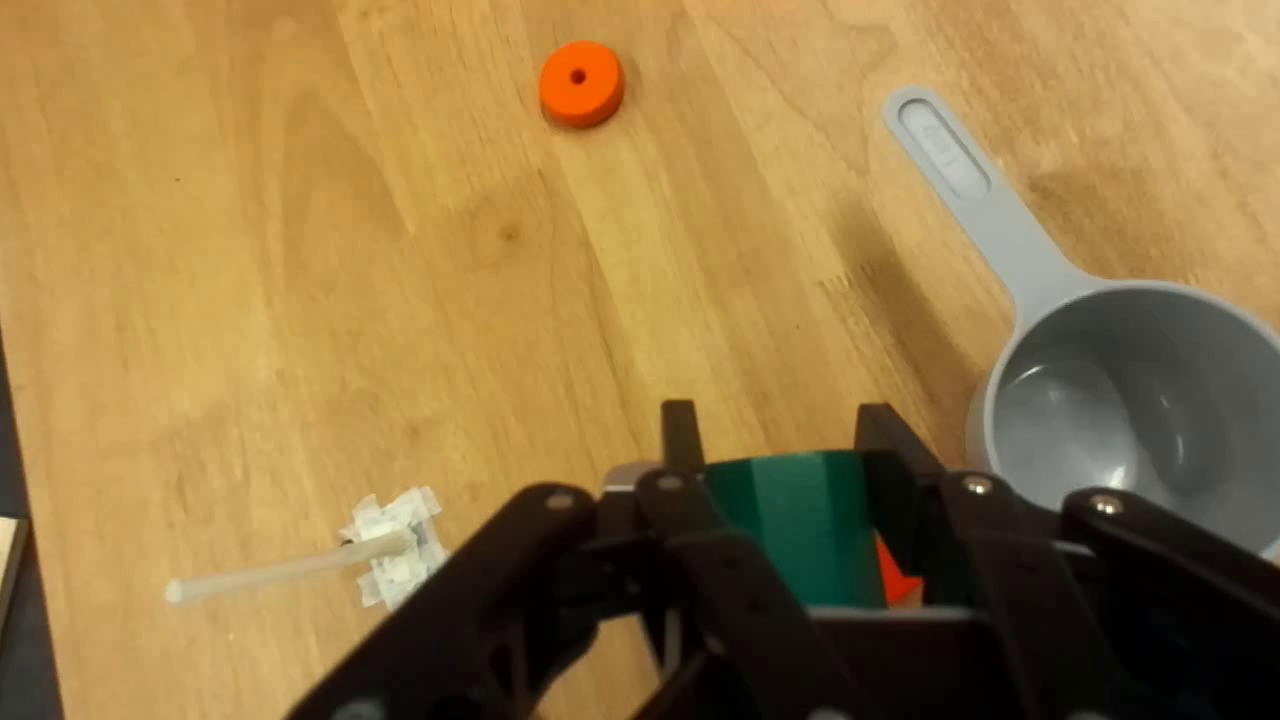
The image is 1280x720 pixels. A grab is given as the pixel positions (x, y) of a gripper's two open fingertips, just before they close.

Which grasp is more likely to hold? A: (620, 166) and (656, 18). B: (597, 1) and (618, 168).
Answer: B

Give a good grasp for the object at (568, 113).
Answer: [[526, 123], [643, 55]]

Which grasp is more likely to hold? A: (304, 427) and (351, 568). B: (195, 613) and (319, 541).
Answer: B

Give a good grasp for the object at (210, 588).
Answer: [[258, 528], [290, 604]]

